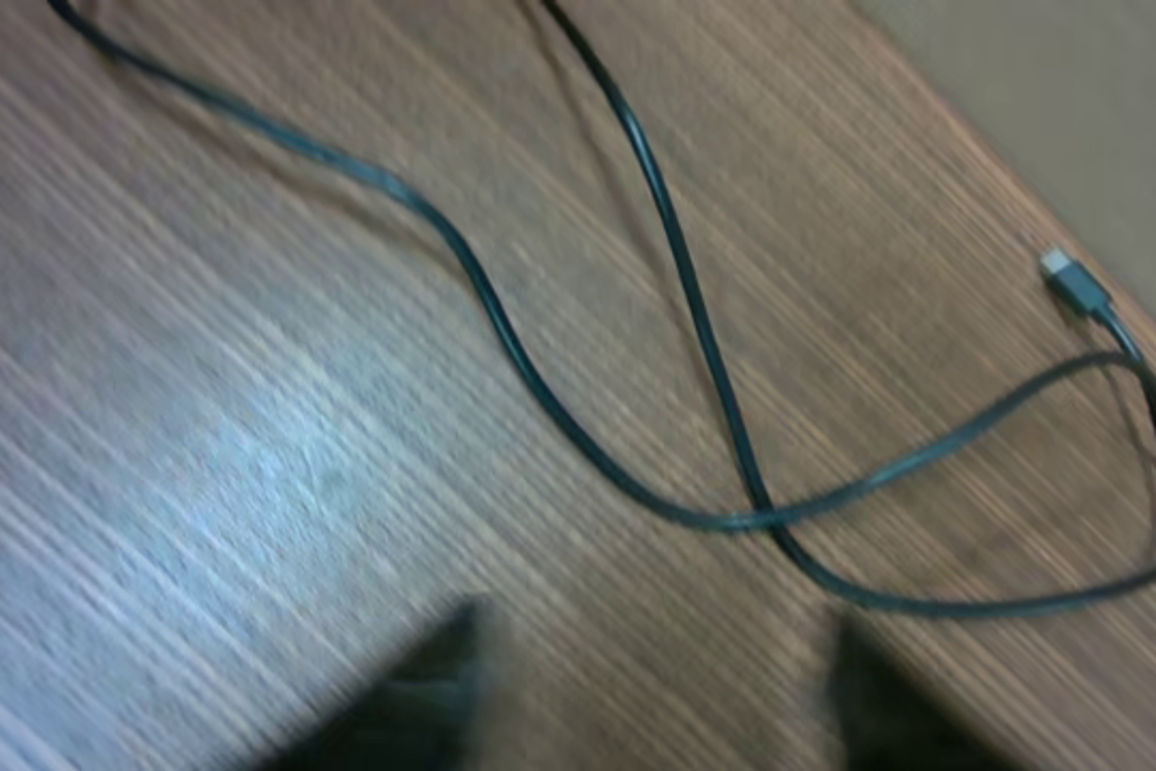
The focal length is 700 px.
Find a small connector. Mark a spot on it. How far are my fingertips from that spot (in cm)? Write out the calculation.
Where the fingertips would meet: at (658, 633), depth ≈ 9.5 cm
Small connector: at (1071, 279), depth ≈ 20.8 cm
Forward = object depth - fingertip depth = 20.8 - 9.5 = 11.3 cm
Right of the fingertips ≈ 12.4 cm
Down from the fingertips ≈ -6.6 cm
Total distance = sqrt(forward^2 + right^2 + down^2) = sqrt(11.3^2 + 12.4^2 + (-6.6)^2) = 18.0 cm
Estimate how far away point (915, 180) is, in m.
0.211
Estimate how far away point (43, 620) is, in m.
0.120
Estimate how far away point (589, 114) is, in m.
0.183
